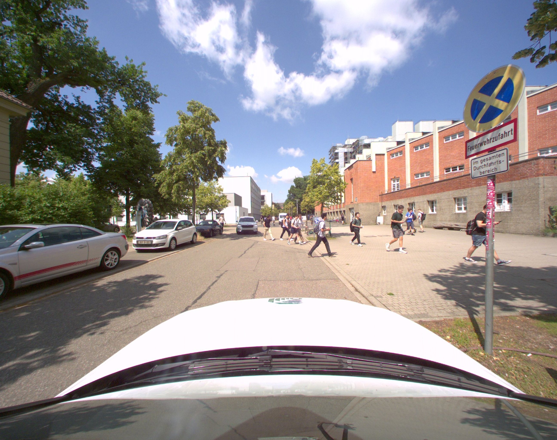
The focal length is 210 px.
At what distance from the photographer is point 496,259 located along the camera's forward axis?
260 inches

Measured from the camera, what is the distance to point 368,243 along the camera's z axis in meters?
11.9

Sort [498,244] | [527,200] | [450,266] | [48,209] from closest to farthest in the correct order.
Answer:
[450,266] → [48,209] → [498,244] → [527,200]

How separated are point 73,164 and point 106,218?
4137 mm

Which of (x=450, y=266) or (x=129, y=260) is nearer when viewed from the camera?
(x=450, y=266)

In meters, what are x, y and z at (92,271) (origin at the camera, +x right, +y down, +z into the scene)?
(-5.46, 1.48, 5.97)

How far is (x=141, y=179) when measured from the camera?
20.1 m

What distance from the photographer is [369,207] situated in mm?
29073

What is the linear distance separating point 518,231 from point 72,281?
65.8ft

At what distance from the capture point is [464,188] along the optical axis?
1559 centimetres

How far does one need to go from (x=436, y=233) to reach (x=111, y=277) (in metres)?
18.4

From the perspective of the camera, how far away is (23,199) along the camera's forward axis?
808cm

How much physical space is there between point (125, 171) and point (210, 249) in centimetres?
1632

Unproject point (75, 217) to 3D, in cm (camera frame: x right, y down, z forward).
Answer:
(-927, -3, 933)

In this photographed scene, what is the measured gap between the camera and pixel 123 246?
6581mm

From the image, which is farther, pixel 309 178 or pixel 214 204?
pixel 214 204

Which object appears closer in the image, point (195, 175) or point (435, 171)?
point (195, 175)

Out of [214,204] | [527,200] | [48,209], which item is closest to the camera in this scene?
[48,209]

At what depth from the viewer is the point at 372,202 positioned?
29.1 meters

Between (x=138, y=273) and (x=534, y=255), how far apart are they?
12554 mm

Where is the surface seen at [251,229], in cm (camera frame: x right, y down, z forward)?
(-274, 98, 1837)

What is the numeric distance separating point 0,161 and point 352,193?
3371cm

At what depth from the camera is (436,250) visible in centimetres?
860
